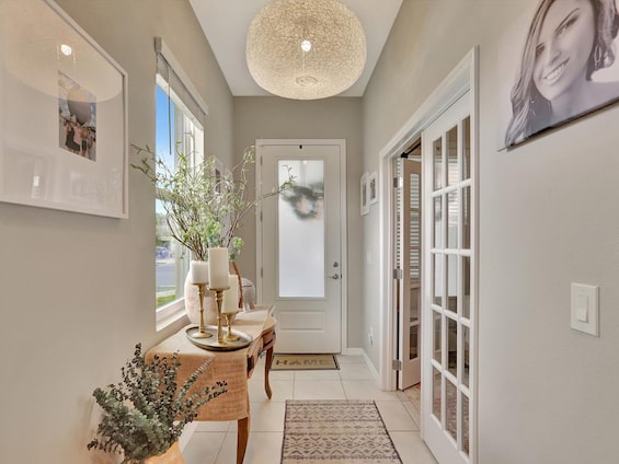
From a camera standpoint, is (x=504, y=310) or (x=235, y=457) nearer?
(x=504, y=310)

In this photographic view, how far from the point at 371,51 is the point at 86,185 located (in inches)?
105

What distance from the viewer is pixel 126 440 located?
1.06m

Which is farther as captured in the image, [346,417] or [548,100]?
[346,417]

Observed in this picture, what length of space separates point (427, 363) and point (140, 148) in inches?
78.2

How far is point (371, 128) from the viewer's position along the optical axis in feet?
10.9

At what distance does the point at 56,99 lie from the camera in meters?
0.95

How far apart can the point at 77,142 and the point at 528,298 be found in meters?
1.48

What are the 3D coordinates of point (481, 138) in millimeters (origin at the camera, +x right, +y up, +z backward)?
(671, 365, -1308)

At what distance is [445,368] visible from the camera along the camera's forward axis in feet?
5.90

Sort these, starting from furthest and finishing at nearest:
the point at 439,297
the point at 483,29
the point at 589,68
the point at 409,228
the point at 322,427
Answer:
the point at 409,228
the point at 322,427
the point at 439,297
the point at 483,29
the point at 589,68

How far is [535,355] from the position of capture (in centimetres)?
101

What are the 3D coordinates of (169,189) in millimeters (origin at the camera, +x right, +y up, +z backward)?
(-743, 224, -1766)

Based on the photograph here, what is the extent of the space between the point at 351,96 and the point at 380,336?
8.44 ft

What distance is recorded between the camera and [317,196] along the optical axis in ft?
12.3

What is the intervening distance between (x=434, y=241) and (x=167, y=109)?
5.93 ft

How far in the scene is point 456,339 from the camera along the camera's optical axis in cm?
168

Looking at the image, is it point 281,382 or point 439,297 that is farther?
point 281,382

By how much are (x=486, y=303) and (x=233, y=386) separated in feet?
3.75

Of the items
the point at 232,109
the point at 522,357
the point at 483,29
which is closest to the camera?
the point at 522,357

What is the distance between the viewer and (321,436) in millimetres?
2192

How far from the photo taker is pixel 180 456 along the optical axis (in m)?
1.24

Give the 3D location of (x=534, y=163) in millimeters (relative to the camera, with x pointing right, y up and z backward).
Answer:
(673, 205, -1006)
